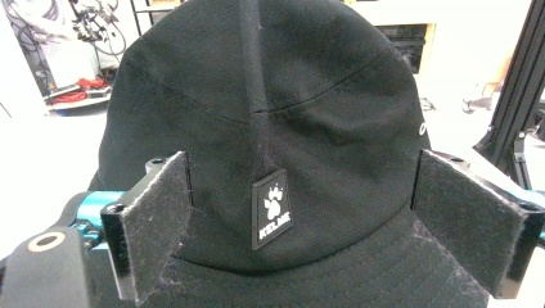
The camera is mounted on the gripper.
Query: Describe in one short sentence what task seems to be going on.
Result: The gripper seems to be about to pick up or handle a black bucket hat.
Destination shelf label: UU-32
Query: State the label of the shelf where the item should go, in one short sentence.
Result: The item should go to the shelf labelled UU-32.
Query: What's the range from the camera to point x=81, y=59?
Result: 2.72 m.
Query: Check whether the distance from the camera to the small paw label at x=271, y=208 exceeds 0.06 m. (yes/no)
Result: Yes
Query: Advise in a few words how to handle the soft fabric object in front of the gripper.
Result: Pinch the fabric gently, without crushing it.
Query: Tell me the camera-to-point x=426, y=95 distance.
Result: It's roughly 2.55 m from the lens.
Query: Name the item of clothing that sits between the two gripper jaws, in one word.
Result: Hat
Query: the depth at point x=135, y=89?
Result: It's about 0.17 m away.
